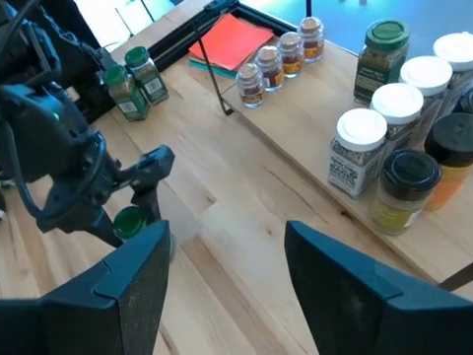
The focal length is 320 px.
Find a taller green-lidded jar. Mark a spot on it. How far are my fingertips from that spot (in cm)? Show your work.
Where the fingertips would meet: pixel (230, 233), depth: about 10.9 cm
Taller green-lidded jar: pixel (139, 62), depth: about 57.0 cm
Ahead = object depth - fingertip depth = 57.0 - 10.9 = 46.1 cm
Right of the fingertips: about -11.8 cm
Down from the fingertips: about -22.6 cm
Total distance = sqrt(ahead^2 + right^2 + down^2) = sqrt(46.1^2 + (-11.8)^2 + (-22.6)^2) = 52.7 cm
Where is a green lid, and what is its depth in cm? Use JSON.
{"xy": [386, 33], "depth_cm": 36.2}
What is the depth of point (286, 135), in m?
0.462
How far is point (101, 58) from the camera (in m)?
0.739
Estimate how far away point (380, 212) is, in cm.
32.7
